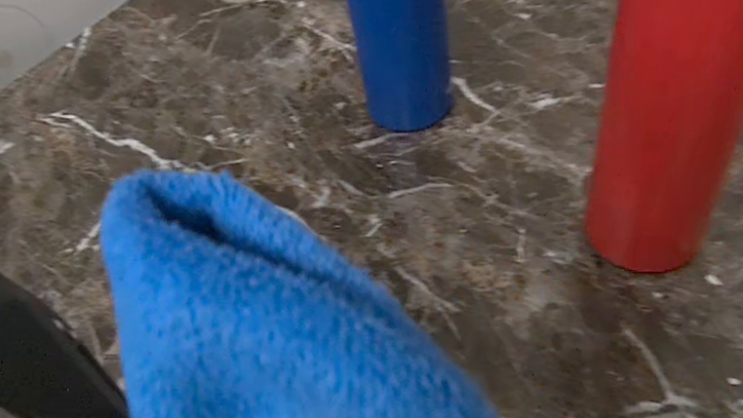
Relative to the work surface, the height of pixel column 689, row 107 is 12.2 cm.
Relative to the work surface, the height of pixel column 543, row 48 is 0.0 cm.
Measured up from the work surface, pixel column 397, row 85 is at 4.2 cm.
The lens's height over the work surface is 34.2 cm.
